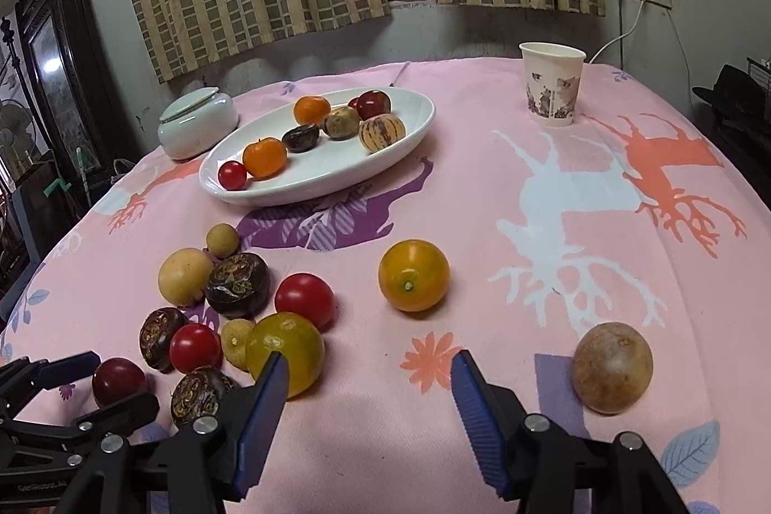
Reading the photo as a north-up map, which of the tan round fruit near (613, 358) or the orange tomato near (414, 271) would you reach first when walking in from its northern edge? The orange tomato
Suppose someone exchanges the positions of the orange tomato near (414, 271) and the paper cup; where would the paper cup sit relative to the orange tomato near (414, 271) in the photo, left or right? Left
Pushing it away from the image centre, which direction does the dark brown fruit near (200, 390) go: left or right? Left
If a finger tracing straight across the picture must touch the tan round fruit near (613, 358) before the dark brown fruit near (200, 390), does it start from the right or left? Right
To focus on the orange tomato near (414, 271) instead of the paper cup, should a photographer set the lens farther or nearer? Nearer
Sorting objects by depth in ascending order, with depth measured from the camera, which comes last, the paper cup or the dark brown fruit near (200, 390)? The paper cup
